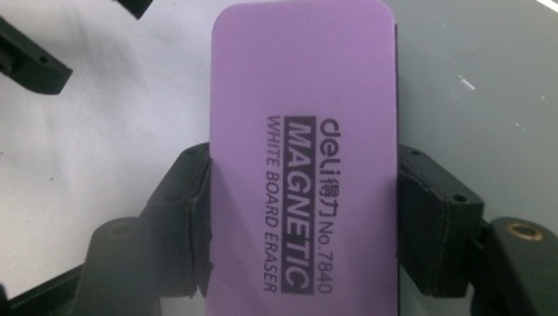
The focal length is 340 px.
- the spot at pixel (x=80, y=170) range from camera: 184 millimeters.
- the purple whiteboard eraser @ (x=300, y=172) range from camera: 83 millimeters.
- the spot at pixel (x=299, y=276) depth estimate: 83 millimeters.
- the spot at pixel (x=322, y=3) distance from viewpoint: 81 millimeters.
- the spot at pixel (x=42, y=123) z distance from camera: 197 millimeters.
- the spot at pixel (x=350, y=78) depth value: 81 millimeters.
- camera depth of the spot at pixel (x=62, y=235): 160 millimeters.
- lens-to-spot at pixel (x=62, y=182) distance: 176 millimeters.
